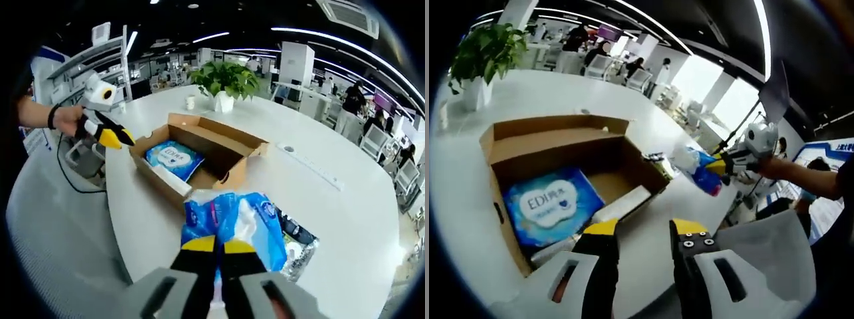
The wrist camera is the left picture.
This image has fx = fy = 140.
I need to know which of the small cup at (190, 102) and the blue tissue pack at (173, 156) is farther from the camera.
The small cup is further away.

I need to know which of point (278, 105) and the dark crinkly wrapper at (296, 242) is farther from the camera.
Point (278, 105) is further away.

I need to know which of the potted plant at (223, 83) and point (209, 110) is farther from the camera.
Point (209, 110) is further away.

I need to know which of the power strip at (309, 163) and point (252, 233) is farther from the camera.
The power strip at (309, 163) is further away.

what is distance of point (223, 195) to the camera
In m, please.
It's roughly 0.127 m from the lens.

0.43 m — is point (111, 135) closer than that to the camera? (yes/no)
yes

